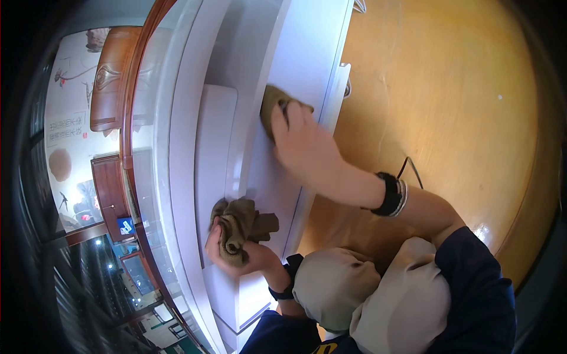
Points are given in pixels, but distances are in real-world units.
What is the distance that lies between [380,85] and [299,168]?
40.3cm

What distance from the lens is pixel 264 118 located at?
0.215 m

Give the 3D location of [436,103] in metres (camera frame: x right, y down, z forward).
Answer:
(0.391, -0.221, 0.358)

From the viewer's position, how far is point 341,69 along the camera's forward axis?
31.5 centimetres

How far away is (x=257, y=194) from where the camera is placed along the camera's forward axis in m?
0.287

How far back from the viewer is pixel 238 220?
223 mm

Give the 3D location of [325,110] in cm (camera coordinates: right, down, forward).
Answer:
(6.0, -14.7, 34.5)

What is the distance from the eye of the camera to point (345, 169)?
0.225 m

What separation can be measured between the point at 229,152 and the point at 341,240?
1.610 ft

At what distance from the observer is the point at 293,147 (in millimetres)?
218

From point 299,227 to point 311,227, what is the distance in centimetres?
21.7

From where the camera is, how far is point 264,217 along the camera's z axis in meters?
0.259

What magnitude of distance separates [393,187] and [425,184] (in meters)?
0.262

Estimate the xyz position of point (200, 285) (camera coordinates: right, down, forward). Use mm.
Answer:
(-168, 180, 248)

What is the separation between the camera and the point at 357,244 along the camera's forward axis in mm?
553

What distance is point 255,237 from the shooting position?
0.809 feet
